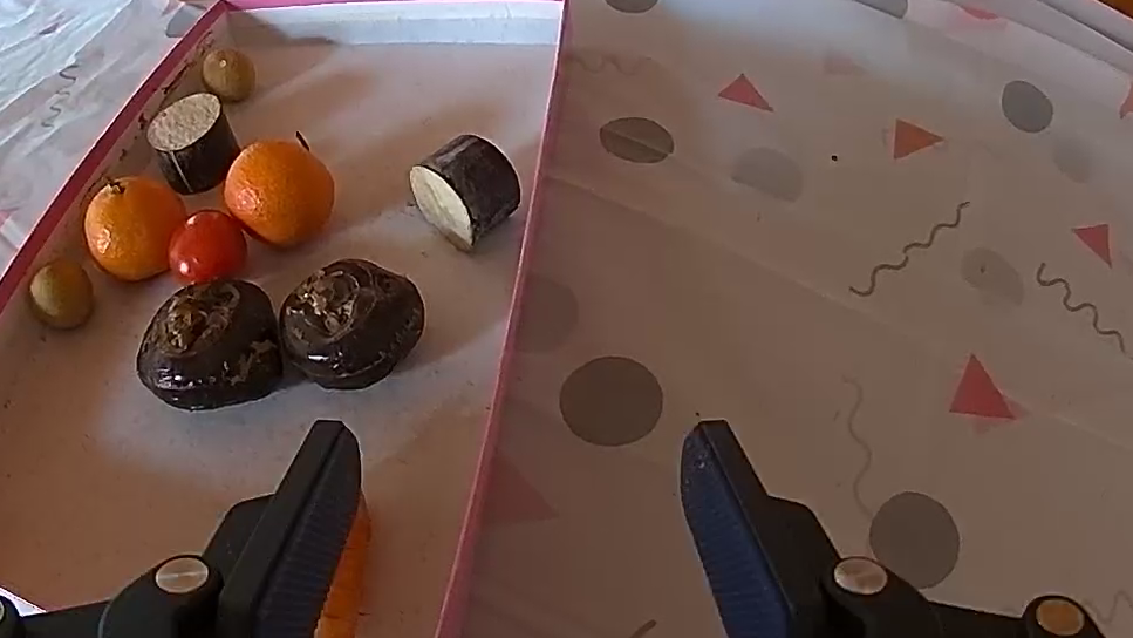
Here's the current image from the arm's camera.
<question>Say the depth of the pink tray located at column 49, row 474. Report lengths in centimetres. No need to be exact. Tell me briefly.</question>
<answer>Somewhere near 19 centimeters.</answer>
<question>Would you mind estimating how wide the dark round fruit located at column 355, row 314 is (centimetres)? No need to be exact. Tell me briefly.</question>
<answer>Around 4 centimeters across.</answer>
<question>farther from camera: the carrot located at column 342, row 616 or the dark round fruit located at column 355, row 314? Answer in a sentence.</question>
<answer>It would be the dark round fruit.</answer>
